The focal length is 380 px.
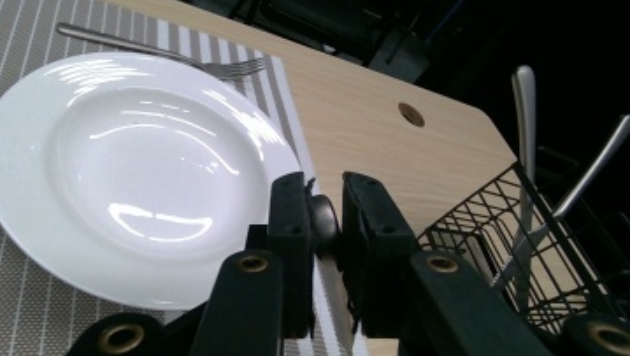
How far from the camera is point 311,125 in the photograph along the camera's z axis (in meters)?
0.428

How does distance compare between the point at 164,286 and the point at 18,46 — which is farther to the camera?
the point at 18,46

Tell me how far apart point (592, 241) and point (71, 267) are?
1485 mm

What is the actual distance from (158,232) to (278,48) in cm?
32.2

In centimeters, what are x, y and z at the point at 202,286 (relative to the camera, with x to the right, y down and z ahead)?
(-6.7, 6.4, 22.0)

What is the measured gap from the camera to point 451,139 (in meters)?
0.600

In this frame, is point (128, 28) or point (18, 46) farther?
point (128, 28)

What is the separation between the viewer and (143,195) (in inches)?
10.35

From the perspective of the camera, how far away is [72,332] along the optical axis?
19.7 cm

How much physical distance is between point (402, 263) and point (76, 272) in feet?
0.588

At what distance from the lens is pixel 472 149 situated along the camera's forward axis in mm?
614

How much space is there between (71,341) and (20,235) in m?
0.063

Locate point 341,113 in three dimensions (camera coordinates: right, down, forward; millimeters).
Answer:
(32, -80, 478)

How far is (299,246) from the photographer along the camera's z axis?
0.253 ft

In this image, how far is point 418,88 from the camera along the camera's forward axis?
2.137 ft

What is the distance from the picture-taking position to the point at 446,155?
558 mm

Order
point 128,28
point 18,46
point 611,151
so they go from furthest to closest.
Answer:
1. point 128,28
2. point 611,151
3. point 18,46

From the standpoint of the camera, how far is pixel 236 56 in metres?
0.436

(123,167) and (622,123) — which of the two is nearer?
(123,167)

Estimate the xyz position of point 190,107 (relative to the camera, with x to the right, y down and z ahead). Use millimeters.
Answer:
(-104, -59, 315)

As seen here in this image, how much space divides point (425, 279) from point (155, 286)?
0.594ft

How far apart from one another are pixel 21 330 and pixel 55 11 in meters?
0.286

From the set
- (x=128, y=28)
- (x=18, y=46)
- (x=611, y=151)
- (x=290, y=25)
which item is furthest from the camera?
(x=290, y=25)
